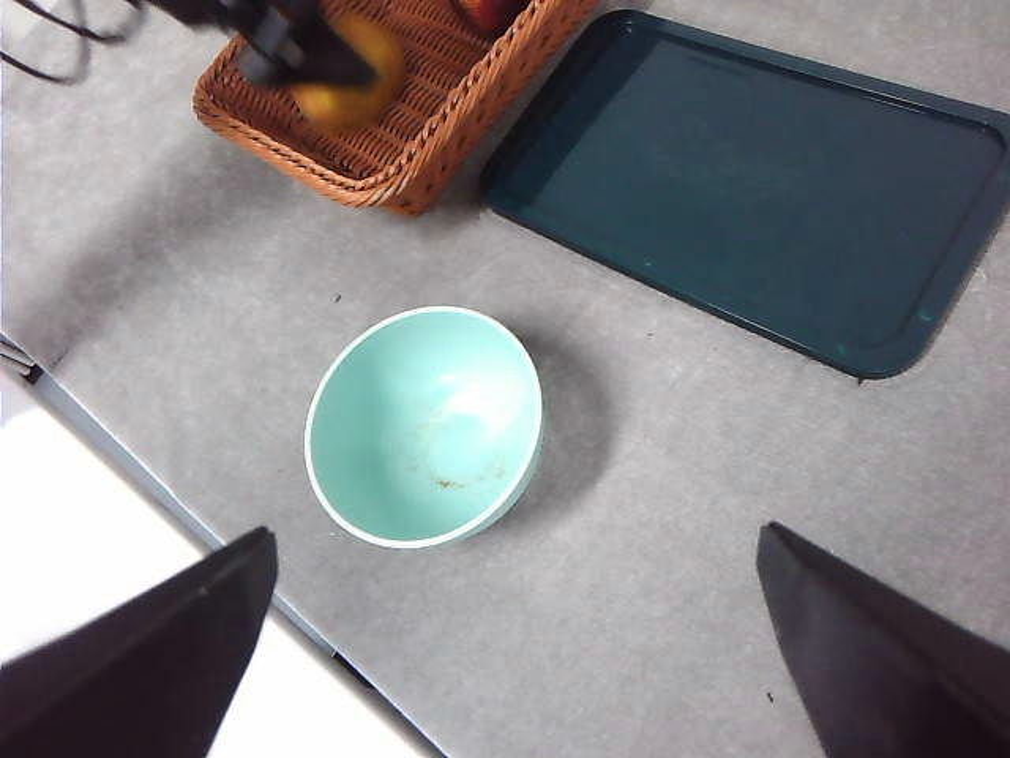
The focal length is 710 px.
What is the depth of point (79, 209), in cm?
55.0
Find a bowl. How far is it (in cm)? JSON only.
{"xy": [422, 427], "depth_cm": 39.7}
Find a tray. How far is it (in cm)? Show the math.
Pixel: (758, 188)
Edges: (550, 77), (976, 265)
Apparent size = sqrt((976 - 550)^2 + (265 - 77)^2) = 466 px
Actual size ≈ 27.1 cm
Depth = focal length * actual size / apparent size = 710 * 27.1 / 466 = 41.3 cm
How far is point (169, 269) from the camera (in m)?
0.499
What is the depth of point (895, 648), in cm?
8.4
